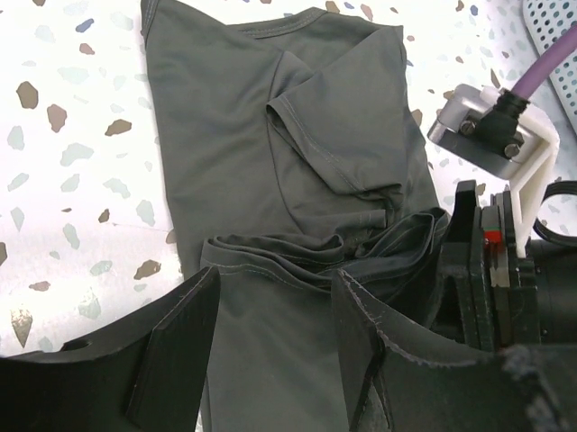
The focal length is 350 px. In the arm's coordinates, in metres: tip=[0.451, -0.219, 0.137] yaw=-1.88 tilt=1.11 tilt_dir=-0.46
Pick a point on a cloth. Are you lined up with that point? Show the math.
Cloth: at (297, 179)
Spot straight below the gripper: (231, 289)
Offset right in the picture ≈ 0.050 m
Offset up in the picture ≈ 0.093 m
Picture right, in the arm's axes = (cos(yaw), sin(yaw)) = (cos(-1.88), sin(-1.88)) = (-0.304, -0.953)
Picture up, in the arm's axes = (-sin(yaw), cos(yaw)) = (0.953, -0.304)
Move = offset right × picture right + offset up × picture up = 0.050 × (-0.304, -0.953) + 0.093 × (0.953, -0.304) = (0.073, -0.076) m
Goal = tip + move = (0.451, -0.219) + (0.073, -0.076) = (0.524, -0.295) m
Distance to move = √(0.073² + (-0.076)²) = 0.105 m
Lined up (within 0.02 m)? 0.105 ≥ 0.02, so no
